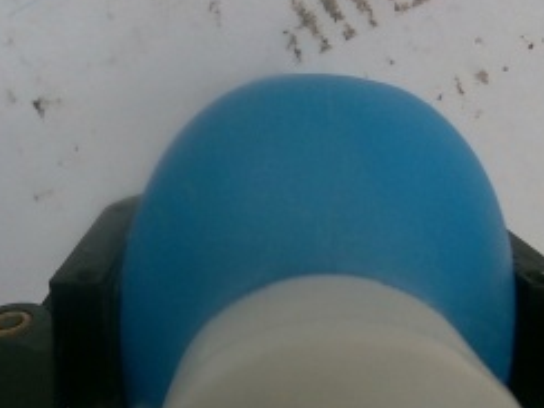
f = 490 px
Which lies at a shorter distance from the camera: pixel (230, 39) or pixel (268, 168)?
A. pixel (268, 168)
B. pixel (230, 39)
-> A
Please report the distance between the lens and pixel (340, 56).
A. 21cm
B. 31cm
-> A
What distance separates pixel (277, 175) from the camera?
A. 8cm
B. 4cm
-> A
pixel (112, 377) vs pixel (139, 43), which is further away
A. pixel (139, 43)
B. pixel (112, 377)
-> A
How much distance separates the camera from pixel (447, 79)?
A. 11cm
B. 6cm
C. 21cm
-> C
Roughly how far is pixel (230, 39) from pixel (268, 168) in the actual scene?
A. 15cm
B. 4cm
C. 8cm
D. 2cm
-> A
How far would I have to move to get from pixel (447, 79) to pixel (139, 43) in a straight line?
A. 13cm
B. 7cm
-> A
